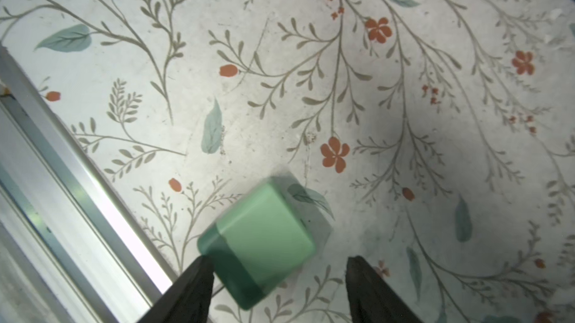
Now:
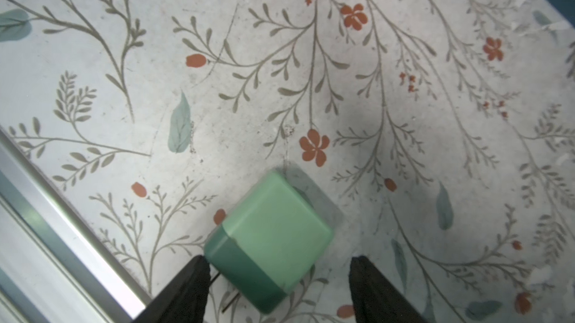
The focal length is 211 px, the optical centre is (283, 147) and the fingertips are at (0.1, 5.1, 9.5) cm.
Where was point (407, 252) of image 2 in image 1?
[422, 260]
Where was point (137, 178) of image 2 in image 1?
[174, 174]
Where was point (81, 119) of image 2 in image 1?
[129, 120]
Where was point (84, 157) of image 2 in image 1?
[130, 153]
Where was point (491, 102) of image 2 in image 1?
[518, 117]
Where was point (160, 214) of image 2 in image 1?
[192, 208]
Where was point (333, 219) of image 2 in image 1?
[349, 223]
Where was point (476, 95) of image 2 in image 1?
[502, 109]
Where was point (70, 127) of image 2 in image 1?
[120, 127]
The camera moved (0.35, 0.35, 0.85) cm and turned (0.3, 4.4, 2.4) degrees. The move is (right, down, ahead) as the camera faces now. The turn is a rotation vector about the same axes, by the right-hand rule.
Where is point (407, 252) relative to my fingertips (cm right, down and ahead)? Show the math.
Same point in image 1: (422, 260)
Lens distortion: small
Without the rotation = (422, 260) rotated by (-0.3, -4.4, -2.4) degrees = (405, 251)
Disparity in x = 405 - 407 = -2 px, too small to triangulate
Estimated depth ~ 12.1 cm
Right of the camera ~ 7.1 cm
Down from the camera ~ 5.6 cm
From the fingertips = (right, down, depth) - fingertips = (7.1, 5.6, 12.1) - (0.1, 5.1, 9.5) = (7.0, 0.5, 2.6) cm
Would closing now pinch that exact spot? no
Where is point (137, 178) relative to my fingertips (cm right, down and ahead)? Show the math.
Same point in image 1: (174, 174)
Lens distortion: small
Without the rotation = (174, 174) rotated by (-0.3, -4.4, -2.4) degrees = (154, 181)
Disparity in x = 154 - 137 = 17 px
Pixels from centre = 154 - 283 = -129 px
Depth = (focal length * move right - pixels from centre * move ahead) / disparity = (211 * 0.35 - (-129) * 0.85) / 17 = (73.85 - (-109.65)) / 17 = 183.5 / 17 = 10.8 cm
Right of the camera = (x - centre x) * depth / focal length = (137 - 283) * 10.8 / 211 = -7.5 cm
Down from the camera = (y - centre y) * depth / focal length = (178 - 147) * 10.8 / 211 = 1.6 cm
From the fingertips = (right, down, depth) - fingertips = (-7.5, 1.6, 10.8) - (0.1, 5.1, 9.5) = (-7.6, -3.5, 1.3) cm
Would closing now pinch that exact spot? no
